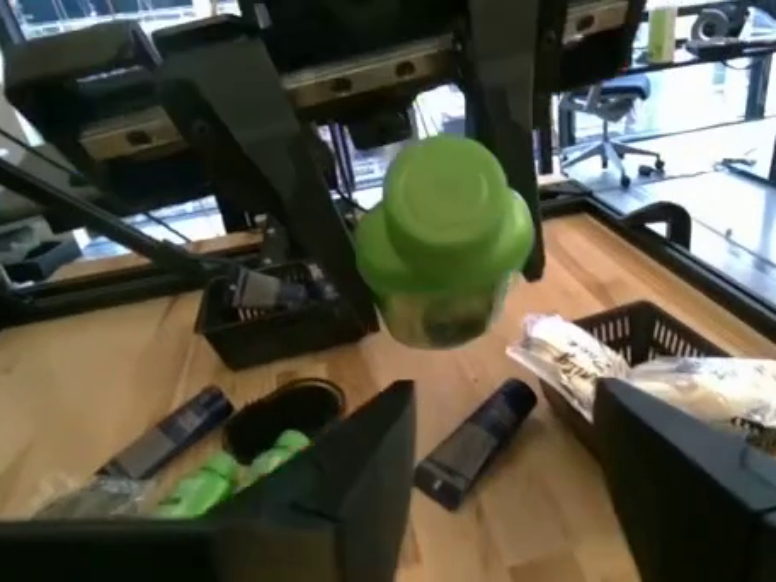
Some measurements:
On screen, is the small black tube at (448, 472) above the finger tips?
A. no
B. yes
A.

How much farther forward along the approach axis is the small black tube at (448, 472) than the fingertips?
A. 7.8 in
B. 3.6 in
A.

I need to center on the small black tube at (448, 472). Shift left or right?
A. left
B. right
A.

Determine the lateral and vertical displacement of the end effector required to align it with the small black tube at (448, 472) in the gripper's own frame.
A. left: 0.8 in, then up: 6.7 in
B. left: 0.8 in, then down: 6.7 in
B.

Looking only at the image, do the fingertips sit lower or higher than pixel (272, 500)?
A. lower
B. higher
B.

